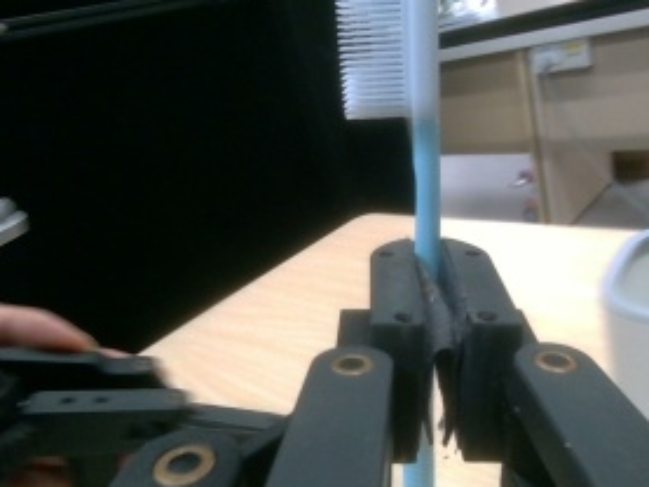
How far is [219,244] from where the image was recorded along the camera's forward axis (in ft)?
4.70

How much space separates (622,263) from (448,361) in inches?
6.17

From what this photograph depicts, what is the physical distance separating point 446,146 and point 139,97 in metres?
1.10

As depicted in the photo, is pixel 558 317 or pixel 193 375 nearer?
pixel 558 317

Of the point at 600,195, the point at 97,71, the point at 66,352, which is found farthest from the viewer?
the point at 600,195

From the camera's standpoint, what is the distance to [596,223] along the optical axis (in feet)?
5.72

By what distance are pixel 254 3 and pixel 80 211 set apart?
723 millimetres

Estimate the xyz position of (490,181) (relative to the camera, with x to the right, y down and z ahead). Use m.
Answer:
(0.841, -0.312, 2.494)

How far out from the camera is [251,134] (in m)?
1.46

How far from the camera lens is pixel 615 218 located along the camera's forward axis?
1.74 metres

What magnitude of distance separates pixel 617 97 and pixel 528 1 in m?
0.39

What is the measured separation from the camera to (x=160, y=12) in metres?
1.29

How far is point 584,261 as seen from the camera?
1.357 feet

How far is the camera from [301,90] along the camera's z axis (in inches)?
58.62

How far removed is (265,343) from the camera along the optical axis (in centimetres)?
45.4

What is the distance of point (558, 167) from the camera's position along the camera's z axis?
65.28 inches

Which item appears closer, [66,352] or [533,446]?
[533,446]

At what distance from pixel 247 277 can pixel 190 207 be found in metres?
0.27

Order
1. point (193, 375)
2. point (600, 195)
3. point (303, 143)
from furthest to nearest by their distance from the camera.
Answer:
1. point (600, 195)
2. point (303, 143)
3. point (193, 375)

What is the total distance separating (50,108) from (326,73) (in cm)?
69.5

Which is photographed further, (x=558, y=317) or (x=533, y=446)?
(x=558, y=317)

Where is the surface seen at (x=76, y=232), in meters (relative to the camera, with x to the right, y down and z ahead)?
(-0.548, -0.023, 1.198)

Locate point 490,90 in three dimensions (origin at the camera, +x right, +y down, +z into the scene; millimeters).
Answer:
(556, -512, 1651)
